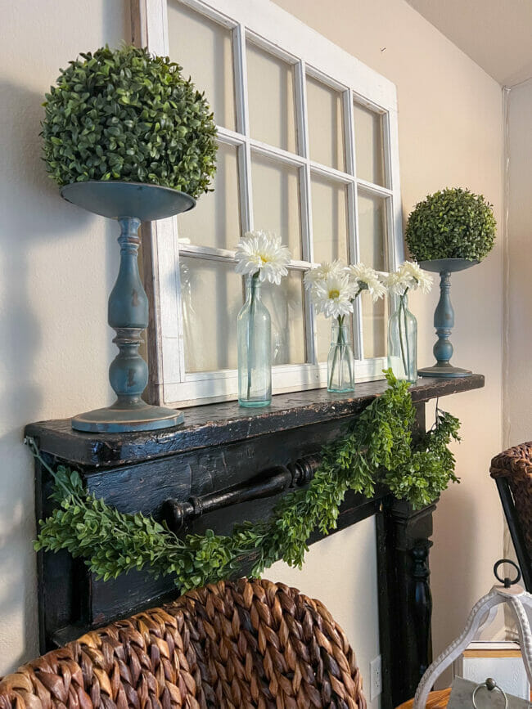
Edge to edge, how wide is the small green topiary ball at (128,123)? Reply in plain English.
For the small green topiary ball at (128,123), the width is 0.3 m.
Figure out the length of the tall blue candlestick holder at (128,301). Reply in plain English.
Lengthwise, the tall blue candlestick holder at (128,301) comes in at around 0.4 m.
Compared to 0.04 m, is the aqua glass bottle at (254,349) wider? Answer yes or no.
yes
